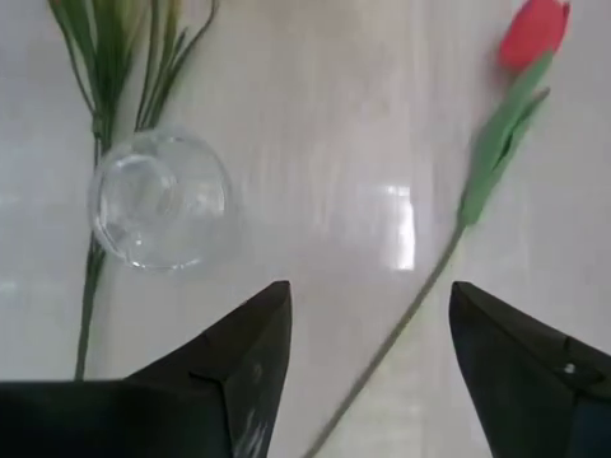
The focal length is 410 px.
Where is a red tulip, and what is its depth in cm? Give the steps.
Location: (536, 32)
Endpoints: (512, 23), (559, 46)
Size in pixels = √((559 − 512)² + (46 − 23)²) = 52 px
True size ≈ 3.2 cm
Depth = focal length × true size ÷ size in pixels = 410 × 3.2 ÷ 52 = 25.2 cm
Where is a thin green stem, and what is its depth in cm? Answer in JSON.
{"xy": [434, 275], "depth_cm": 26.8}
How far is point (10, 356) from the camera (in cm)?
26.0
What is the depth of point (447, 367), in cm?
26.1
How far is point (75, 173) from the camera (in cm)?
27.1
